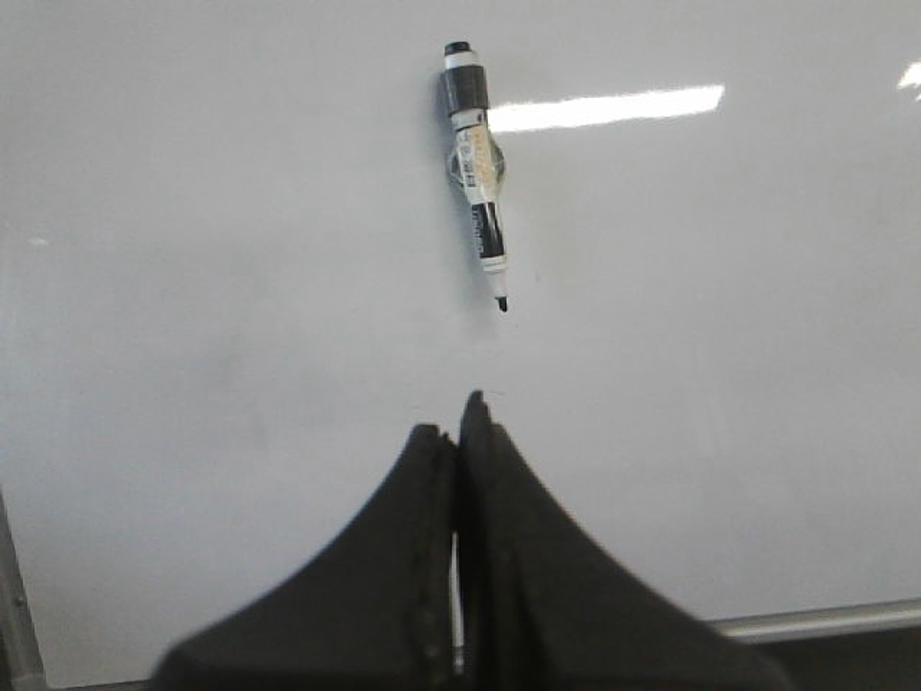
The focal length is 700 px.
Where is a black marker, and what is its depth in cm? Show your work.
Position in the image: (478, 166)
Edge pixels: (466, 44), (486, 273)
Size in the image = sqrt((486 - 466)^2 + (273 - 44)^2) = 230 px
Real size ≈ 11.4 cm
Distance = focal length * real size / size in the image = 700 * 11.4 / 230 = 34.7 cm
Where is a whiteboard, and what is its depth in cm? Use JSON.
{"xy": [245, 294], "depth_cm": 39.2}
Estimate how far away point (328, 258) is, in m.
0.39
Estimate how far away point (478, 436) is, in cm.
11.4
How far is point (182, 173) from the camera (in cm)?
37.8
